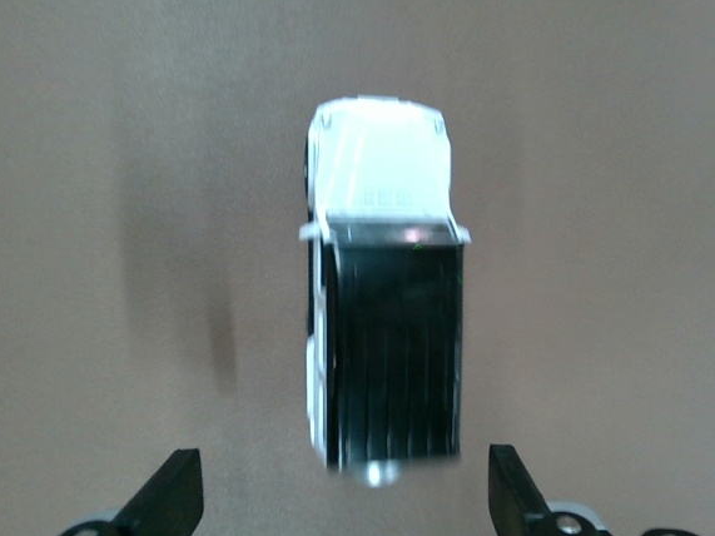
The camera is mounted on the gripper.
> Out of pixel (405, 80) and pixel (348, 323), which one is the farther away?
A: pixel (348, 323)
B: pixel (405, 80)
B: pixel (405, 80)
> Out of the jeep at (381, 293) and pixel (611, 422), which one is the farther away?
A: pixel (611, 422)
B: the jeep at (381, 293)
A: pixel (611, 422)
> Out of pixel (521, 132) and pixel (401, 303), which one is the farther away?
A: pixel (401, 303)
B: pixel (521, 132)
B: pixel (521, 132)
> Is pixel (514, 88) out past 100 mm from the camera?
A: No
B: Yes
B: Yes
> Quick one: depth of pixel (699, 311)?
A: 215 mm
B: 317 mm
A: 215 mm
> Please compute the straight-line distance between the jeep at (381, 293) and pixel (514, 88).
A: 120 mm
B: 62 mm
A: 120 mm
